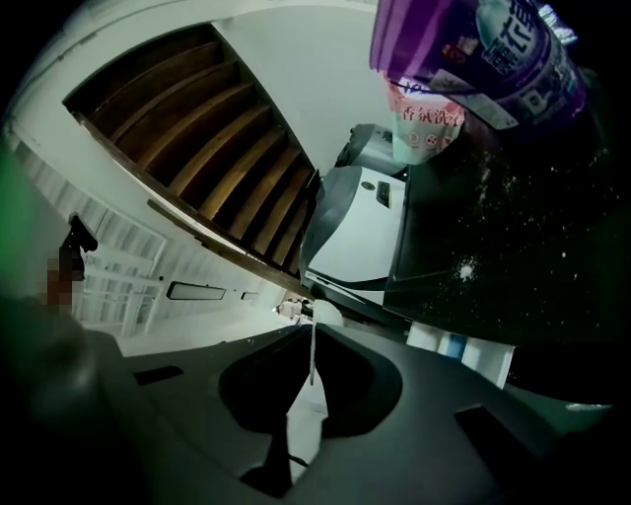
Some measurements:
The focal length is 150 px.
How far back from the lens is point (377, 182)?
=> 0.53 m
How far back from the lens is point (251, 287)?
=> 4.14 m
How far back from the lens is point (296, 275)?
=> 1.76 m
